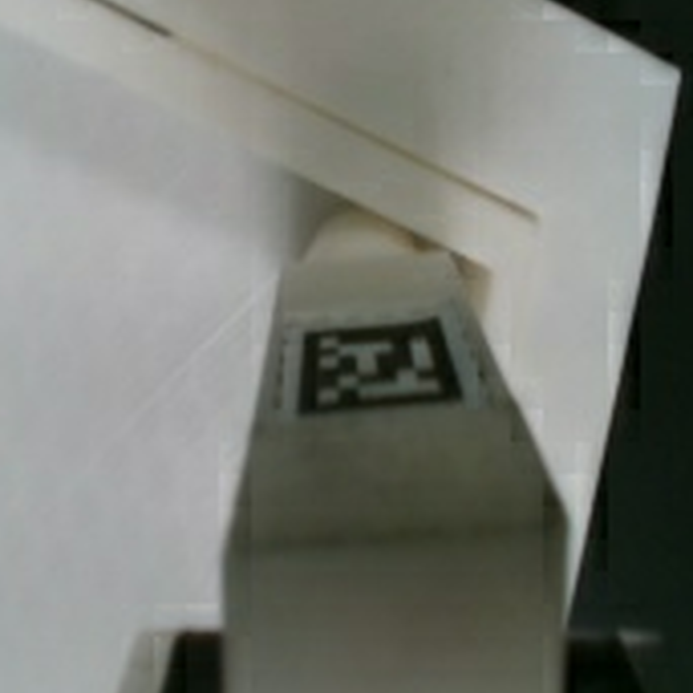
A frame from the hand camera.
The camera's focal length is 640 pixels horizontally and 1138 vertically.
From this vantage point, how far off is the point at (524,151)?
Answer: about 115 millimetres
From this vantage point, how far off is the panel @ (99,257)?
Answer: about 144 millimetres
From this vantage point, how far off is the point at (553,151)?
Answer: about 116 millimetres
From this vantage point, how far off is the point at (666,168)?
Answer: about 142 millimetres
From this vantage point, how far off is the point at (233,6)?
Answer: about 111 millimetres
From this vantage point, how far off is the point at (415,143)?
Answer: about 115 millimetres
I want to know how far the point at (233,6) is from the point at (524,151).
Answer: about 54 millimetres
